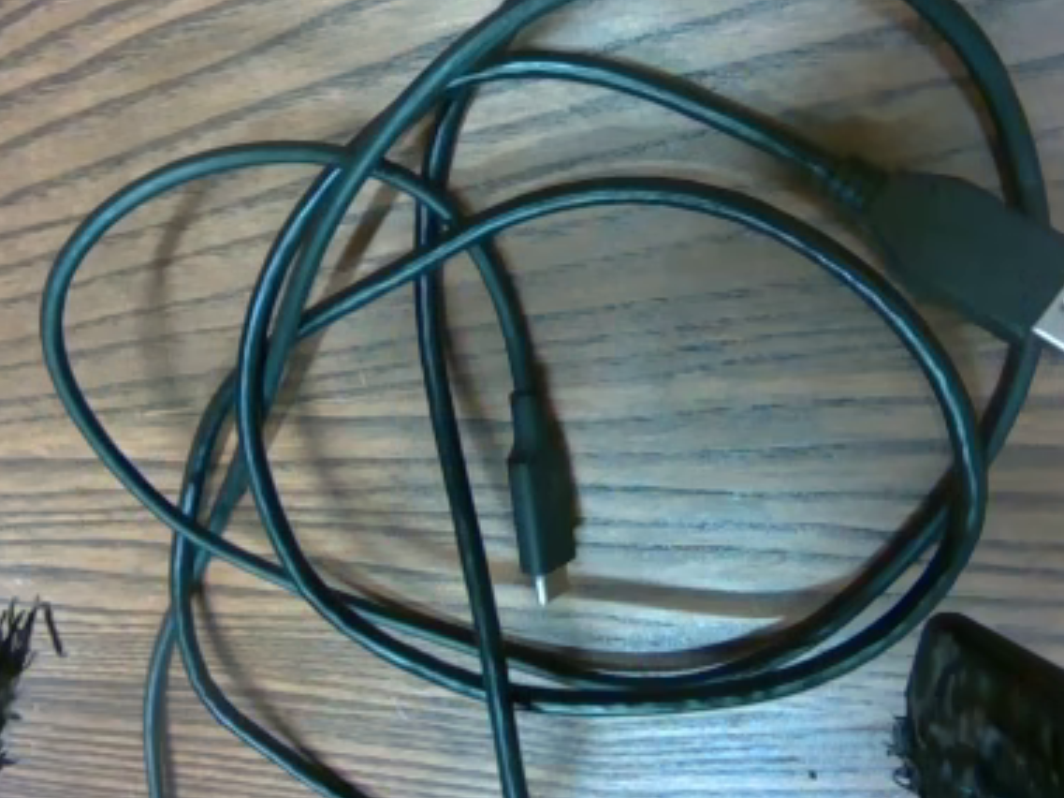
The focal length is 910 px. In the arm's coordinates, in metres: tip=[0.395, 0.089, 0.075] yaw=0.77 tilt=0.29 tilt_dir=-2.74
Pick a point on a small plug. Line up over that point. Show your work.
Small plug: at (546, 507)
Spot straight below the gripper: (594, 374)
Error right in the image: about -0.007 m
Error up in the image: about -0.026 m
Image right, in the arm's axes = (cos(yaw), sin(yaw)) = (cos(0.77), sin(0.77)) = (0.718, 0.696)
Image up, in the arm's axes = (-sin(yaw), cos(yaw)) = (-0.696, 0.718)
Move = error right * image right + error up * image up = -0.007 * (0.718, 0.696) + (-0.026) * (-0.696, 0.718) = (0.013, -0.024) m
Target = tip + move = (0.395, 0.089) + (0.013, -0.024) = (0.408, 0.065) m
Distance to move = sqrt(0.013^2 + (-0.024)^2) = 0.027 m
Lined up already (within 0.02 m)? 0.027 >= 0.02, so no
